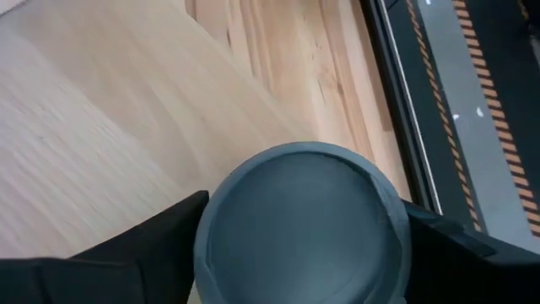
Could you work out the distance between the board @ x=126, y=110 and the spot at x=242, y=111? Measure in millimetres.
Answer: 68 mm
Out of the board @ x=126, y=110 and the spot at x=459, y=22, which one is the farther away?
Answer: the spot at x=459, y=22
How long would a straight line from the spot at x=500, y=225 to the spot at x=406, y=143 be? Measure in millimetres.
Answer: 1461 mm
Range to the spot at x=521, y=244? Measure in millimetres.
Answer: 1368 mm
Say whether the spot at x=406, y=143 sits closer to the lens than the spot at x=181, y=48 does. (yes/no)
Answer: no
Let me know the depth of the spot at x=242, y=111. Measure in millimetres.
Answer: 174 mm
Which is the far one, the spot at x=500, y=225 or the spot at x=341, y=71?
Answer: the spot at x=500, y=225
